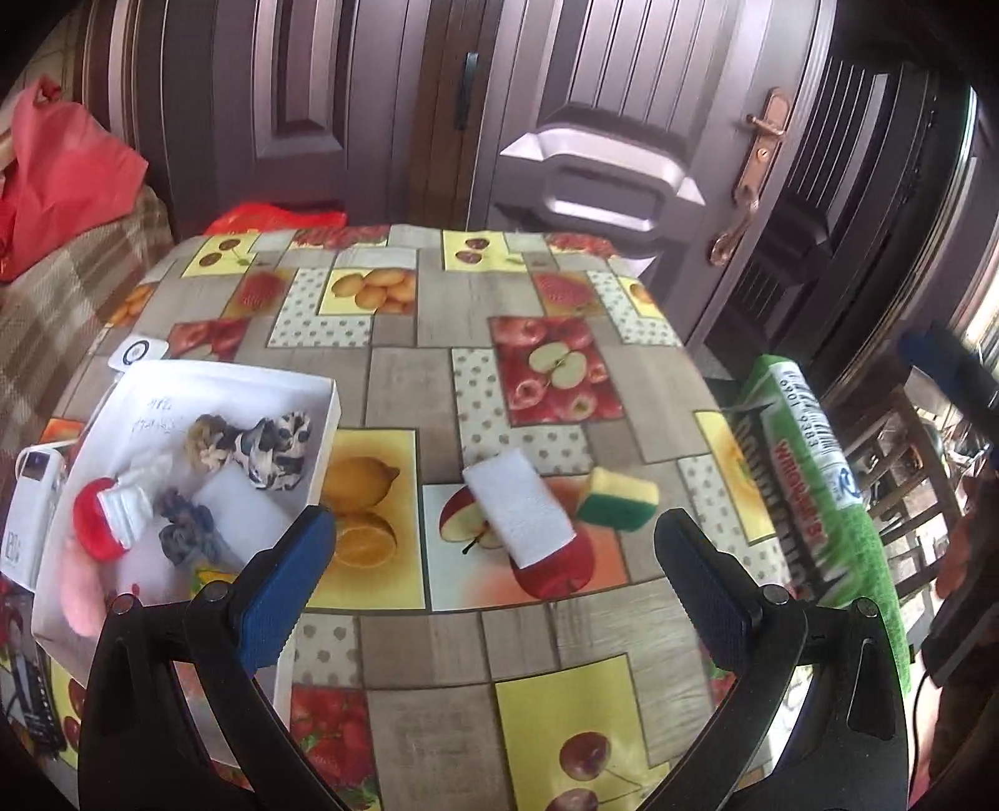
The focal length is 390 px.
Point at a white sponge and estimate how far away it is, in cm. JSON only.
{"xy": [519, 507], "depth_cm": 27.6}
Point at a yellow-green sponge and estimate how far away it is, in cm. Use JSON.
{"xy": [619, 500], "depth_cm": 27.3}
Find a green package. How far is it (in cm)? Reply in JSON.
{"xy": [818, 487], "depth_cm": 40.3}
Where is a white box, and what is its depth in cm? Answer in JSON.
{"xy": [331, 406], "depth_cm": 28.3}
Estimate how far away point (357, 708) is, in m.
0.180
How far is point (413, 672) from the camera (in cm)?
20.5
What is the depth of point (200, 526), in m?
0.207
